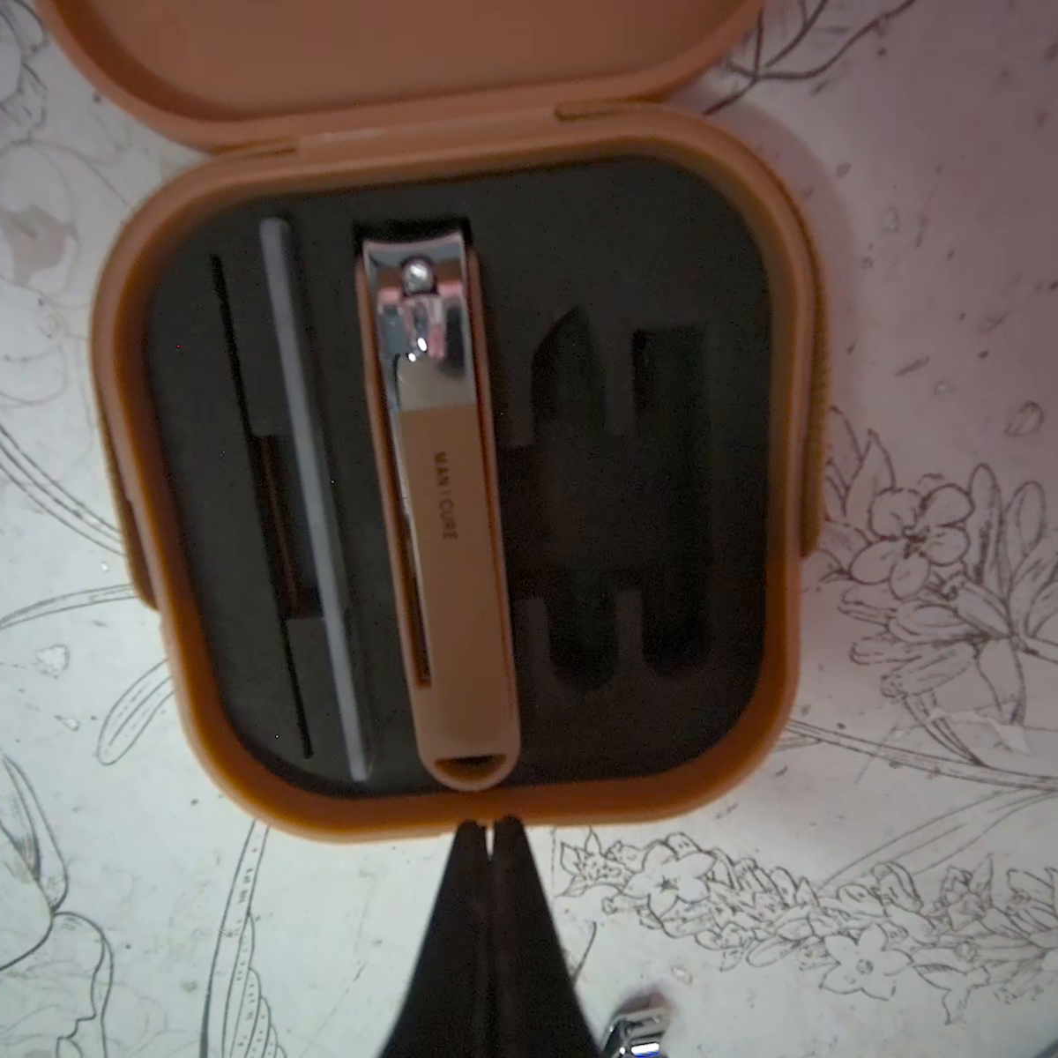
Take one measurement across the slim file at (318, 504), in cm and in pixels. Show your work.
Physical size ≈ 9.0 cm
Opposite edges: (272, 218), (363, 779)
Size in the image = √((363 − 272)² + (779 − 218)²) = 568 px
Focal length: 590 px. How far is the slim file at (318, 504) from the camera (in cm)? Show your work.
Depth = focal length × physical size / size in the image = 590 × 9.0 / 568 = 9.3 cm
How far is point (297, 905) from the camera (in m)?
0.135
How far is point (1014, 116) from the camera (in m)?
0.096
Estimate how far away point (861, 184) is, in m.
0.099
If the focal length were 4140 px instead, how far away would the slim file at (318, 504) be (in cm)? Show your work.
Depth = focal length × physical size / size in the image = 4140 × 9.0 / 568 = 65.6 cm
